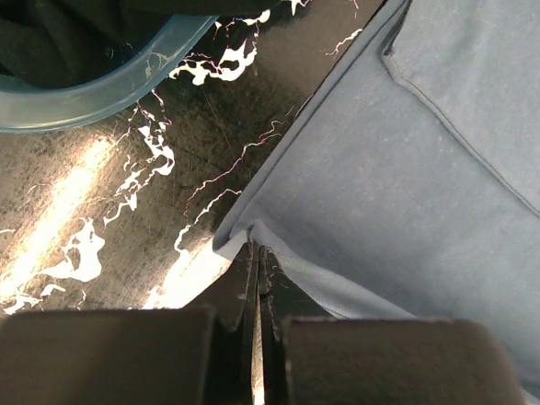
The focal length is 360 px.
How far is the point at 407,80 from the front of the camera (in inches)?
9.45

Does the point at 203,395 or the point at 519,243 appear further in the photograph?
the point at 519,243

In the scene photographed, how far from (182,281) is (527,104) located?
275mm

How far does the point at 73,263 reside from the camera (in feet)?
0.704

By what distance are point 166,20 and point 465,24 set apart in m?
0.205

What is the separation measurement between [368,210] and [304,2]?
13.9 cm

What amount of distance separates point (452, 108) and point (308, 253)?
14.2cm

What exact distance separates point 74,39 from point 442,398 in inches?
6.57

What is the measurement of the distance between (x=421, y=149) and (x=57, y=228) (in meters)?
0.242

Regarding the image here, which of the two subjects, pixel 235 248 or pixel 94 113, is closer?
pixel 94 113

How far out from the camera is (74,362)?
0.104 ft

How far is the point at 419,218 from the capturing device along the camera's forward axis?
26.0 centimetres

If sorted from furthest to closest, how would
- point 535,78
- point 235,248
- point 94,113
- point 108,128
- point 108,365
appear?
1. point 535,78
2. point 235,248
3. point 108,128
4. point 94,113
5. point 108,365

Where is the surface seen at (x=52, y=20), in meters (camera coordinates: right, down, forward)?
(-0.084, -0.070, 0.137)

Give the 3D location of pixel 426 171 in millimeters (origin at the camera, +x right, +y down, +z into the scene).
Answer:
(111, -22, 255)

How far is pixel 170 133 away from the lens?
0.703 feet

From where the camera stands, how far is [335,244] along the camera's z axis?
0.249 meters

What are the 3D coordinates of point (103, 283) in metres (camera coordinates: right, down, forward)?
(-0.104, 0.051, 0.220)

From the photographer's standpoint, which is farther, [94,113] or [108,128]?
[108,128]

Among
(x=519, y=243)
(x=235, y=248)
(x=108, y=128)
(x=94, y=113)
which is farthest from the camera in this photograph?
(x=519, y=243)

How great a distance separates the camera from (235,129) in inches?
8.75

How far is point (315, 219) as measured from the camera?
0.242 m

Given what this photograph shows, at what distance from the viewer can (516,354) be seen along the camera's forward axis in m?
0.302
